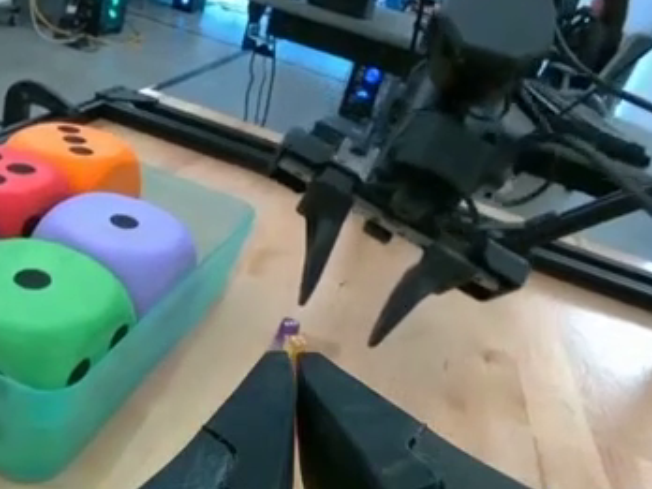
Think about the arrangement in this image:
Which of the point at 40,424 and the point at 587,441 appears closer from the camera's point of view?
the point at 40,424

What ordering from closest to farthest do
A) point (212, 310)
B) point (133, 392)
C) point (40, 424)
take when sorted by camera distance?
point (40, 424) < point (133, 392) < point (212, 310)

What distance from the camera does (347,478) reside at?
7.4cm

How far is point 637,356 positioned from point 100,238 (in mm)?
507

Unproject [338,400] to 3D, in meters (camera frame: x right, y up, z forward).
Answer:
(0.001, -0.022, 0.085)

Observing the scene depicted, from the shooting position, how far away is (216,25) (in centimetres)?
516.4

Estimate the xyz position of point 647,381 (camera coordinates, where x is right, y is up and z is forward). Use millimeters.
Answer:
(272, -118, 559)

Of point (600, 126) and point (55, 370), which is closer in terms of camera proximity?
point (55, 370)

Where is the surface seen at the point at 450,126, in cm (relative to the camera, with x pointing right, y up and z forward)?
(6.9, 6.7, 36.2)

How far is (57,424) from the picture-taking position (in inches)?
9.44

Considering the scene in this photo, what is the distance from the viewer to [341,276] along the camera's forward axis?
54.4 cm

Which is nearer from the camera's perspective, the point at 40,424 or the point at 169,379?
the point at 40,424

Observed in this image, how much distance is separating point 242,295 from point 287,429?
39.6 cm

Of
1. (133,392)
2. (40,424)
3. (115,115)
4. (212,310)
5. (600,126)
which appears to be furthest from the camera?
(600,126)

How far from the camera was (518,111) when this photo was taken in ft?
3.776

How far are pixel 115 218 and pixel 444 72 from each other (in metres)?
0.215

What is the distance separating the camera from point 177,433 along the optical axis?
319 mm

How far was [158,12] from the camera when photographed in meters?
5.183

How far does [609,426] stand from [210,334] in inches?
11.91

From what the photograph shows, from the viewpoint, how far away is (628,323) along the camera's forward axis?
65.9 cm

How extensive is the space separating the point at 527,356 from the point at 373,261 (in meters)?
0.157

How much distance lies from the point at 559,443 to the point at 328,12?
2.857 feet

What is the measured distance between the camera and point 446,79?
385 mm
